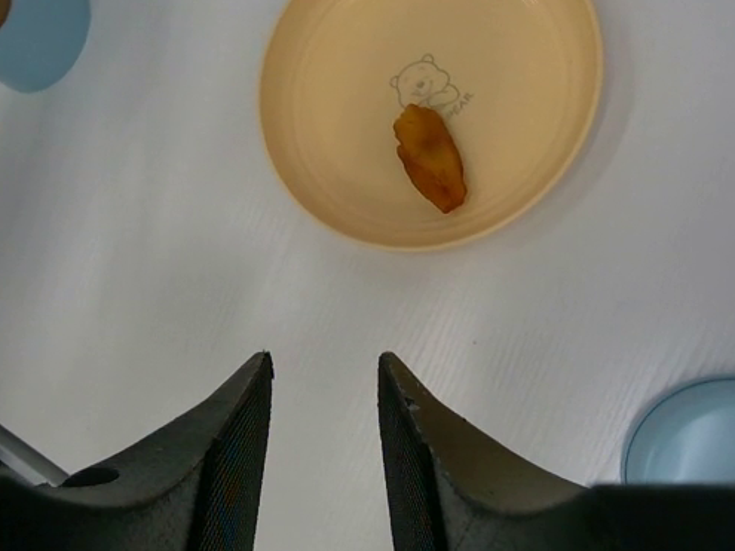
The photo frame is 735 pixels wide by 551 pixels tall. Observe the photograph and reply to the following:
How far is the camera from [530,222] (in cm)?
33.7

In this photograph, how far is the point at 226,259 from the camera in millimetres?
387

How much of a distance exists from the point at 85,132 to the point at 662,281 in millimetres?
401

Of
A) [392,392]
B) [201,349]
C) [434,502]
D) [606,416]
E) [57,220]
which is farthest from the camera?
[57,220]

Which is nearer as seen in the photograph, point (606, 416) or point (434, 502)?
point (434, 502)

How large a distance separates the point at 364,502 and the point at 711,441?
19.0cm

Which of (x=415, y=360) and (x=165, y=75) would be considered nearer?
(x=415, y=360)

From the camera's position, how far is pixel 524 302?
33.5cm

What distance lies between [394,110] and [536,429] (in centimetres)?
20.5

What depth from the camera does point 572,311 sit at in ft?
1.077

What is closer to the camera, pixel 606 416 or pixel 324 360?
pixel 606 416

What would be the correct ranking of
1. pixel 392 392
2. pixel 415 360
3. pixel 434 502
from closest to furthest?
pixel 434 502 → pixel 392 392 → pixel 415 360

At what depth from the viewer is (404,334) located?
0.352 meters

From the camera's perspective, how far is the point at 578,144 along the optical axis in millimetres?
312

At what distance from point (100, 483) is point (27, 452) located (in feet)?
1.421

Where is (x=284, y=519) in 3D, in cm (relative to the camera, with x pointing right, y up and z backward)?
(-5.3, -15.4, -36.4)

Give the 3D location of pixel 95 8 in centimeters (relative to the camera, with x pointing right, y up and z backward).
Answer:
(-20.7, 20.4, -43.1)

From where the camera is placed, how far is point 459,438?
0.303 feet

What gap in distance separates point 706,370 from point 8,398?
0.470 m

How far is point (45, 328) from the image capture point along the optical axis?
42.4 centimetres

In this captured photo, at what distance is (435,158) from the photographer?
33.4 centimetres

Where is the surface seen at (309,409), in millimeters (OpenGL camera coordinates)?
(-37, -84, -364)

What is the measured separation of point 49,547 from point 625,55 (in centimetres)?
36.4
